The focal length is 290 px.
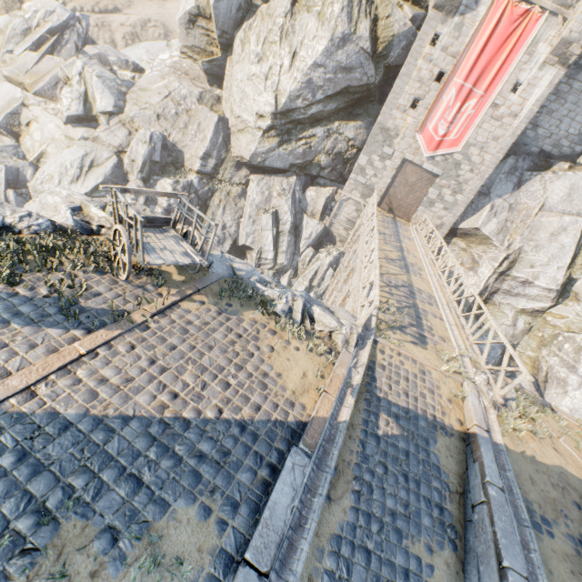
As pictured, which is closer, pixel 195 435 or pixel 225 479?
pixel 225 479

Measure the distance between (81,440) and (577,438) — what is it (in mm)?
11980

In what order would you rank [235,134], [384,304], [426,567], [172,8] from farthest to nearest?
[172,8]
[235,134]
[384,304]
[426,567]

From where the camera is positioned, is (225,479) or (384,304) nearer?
(225,479)

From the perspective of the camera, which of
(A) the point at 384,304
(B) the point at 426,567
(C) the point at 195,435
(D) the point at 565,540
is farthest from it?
(A) the point at 384,304

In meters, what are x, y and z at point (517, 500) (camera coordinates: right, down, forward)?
(4.53, 4.18, 5.80)

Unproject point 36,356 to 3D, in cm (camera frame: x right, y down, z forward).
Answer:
(-398, 103, 455)

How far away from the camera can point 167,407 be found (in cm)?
470

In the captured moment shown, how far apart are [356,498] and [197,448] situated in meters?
3.17

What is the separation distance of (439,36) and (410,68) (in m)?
2.86

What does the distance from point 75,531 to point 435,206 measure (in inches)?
1010

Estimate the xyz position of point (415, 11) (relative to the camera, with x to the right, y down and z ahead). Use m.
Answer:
(8.72, -19.64, 20.44)

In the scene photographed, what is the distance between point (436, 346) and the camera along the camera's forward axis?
9.41 metres

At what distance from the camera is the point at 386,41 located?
20609mm

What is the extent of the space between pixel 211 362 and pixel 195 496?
2.27m

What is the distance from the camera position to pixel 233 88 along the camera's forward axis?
922 inches

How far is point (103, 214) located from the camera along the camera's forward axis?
7363 mm

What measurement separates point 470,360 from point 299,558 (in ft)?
27.0

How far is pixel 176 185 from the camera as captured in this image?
2323 centimetres

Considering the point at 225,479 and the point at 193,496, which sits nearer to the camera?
the point at 193,496

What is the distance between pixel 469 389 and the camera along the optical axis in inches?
314

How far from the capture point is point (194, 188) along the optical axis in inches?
936

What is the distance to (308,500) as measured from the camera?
438 cm
